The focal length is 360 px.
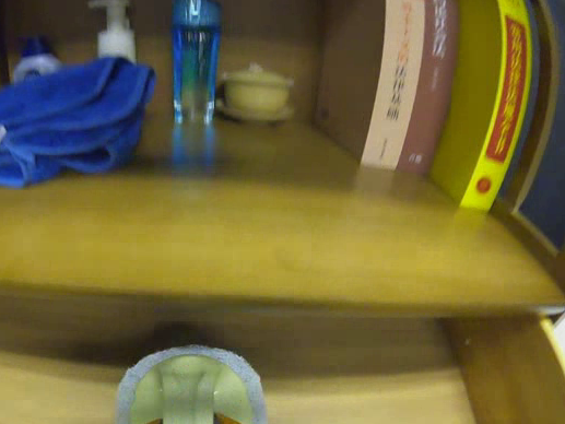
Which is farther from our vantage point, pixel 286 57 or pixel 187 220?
pixel 286 57

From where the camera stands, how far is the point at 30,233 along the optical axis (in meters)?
0.17

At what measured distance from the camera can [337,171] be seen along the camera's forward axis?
12.77 inches

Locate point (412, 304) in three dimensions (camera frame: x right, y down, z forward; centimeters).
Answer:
(6.9, 4.9, 17.1)

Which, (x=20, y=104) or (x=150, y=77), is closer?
(x=20, y=104)

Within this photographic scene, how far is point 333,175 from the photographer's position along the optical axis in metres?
0.31

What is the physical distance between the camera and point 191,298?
0.15 m

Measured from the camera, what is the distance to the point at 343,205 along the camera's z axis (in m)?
0.26

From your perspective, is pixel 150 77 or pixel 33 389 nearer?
pixel 33 389

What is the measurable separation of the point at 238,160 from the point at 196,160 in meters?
0.04

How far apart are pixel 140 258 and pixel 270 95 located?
11.78 inches

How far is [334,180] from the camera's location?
300 millimetres

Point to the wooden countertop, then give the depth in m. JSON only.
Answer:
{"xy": [181, 243], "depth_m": 0.183}

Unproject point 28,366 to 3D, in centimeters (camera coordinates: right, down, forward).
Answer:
(-19.6, 13.5, 20.3)

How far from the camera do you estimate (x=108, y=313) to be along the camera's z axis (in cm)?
26.9

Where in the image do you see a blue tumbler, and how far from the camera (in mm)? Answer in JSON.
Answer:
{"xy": [195, 56], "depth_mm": 388}

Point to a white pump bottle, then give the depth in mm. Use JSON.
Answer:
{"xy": [115, 27], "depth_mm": 364}

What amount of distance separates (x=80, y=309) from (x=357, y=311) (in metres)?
0.24

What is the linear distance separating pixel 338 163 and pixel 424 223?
0.12m

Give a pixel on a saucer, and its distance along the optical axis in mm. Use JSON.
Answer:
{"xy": [257, 117], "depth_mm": 411}

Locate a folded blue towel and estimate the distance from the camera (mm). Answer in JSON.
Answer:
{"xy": [40, 128], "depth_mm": 214}

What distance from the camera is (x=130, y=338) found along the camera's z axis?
0.825 feet
